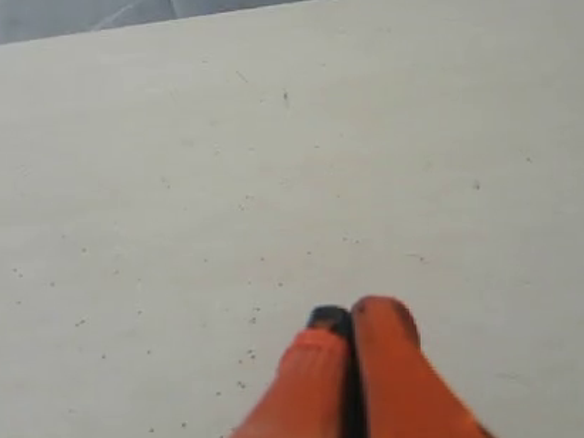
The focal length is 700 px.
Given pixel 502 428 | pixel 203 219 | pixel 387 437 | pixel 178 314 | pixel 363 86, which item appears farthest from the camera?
pixel 363 86

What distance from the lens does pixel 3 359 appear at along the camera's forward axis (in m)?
0.376

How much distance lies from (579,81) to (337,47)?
0.200 m

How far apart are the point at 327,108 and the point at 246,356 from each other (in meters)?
0.221

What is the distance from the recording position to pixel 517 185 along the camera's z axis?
39.6 centimetres

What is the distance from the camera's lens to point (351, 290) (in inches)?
14.21

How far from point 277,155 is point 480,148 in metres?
0.133

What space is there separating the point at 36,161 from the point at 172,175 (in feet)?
0.381

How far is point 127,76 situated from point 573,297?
0.421 metres

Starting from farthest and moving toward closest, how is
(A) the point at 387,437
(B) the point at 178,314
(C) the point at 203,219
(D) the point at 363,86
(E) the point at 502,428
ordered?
(D) the point at 363,86 > (C) the point at 203,219 > (B) the point at 178,314 > (E) the point at 502,428 > (A) the point at 387,437

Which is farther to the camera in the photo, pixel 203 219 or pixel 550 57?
pixel 550 57

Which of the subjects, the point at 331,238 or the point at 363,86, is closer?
the point at 331,238

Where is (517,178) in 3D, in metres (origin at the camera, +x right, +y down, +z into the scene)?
(0.132, -0.023, 0.400)

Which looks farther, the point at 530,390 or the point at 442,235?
the point at 442,235

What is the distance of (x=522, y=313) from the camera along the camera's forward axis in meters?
0.327

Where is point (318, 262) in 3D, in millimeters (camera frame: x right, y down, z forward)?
(15, 23, 381)

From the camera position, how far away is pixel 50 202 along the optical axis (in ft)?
1.565

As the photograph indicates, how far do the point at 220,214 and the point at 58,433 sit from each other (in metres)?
0.151

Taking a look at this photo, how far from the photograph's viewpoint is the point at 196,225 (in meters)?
0.428

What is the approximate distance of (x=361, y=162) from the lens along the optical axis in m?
0.443

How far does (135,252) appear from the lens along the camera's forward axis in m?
0.420

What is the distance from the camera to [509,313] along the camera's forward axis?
32.8cm

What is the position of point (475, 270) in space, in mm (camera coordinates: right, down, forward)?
(93, 26, 353)
